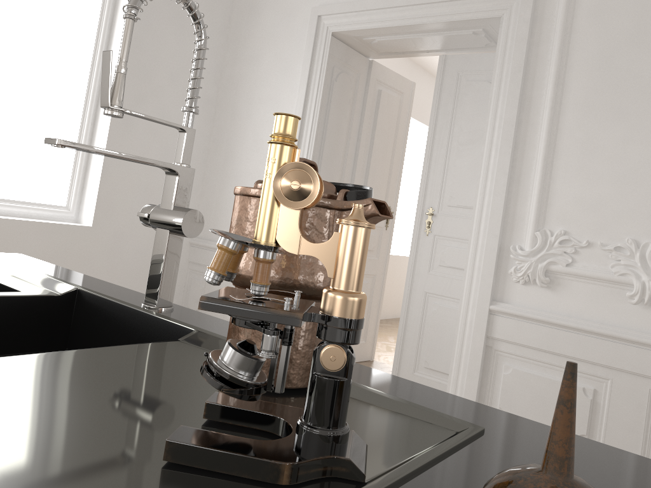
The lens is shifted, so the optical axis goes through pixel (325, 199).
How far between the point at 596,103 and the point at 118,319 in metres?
2.65

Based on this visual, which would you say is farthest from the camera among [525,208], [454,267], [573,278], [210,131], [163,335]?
[210,131]

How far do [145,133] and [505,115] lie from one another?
2456 mm

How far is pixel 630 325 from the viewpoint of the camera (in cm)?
266

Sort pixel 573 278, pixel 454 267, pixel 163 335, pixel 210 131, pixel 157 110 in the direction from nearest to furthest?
pixel 163 335 → pixel 573 278 → pixel 454 267 → pixel 157 110 → pixel 210 131

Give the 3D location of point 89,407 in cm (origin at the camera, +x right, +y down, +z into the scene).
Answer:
(-22, 20, 53)

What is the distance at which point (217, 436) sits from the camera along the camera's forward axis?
0.46m

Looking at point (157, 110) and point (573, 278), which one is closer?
point (573, 278)

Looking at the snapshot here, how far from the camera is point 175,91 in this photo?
418 centimetres

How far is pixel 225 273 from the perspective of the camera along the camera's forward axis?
484 millimetres

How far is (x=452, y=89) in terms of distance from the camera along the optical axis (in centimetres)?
396

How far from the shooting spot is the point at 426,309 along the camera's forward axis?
387cm

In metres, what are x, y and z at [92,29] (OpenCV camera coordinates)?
(-1.61, -1.17, 3.88)

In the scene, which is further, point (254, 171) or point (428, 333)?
point (254, 171)

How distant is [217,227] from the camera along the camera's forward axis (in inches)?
171

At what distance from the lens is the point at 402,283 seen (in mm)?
7426

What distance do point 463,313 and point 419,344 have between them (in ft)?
2.74

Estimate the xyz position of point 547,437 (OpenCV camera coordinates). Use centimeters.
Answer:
(25, 27, 64)

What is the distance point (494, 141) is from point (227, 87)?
2257 mm

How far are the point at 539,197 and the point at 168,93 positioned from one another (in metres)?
2.68

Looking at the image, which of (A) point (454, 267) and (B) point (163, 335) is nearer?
(B) point (163, 335)

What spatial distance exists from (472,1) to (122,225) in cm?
273

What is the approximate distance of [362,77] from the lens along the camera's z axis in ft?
14.3
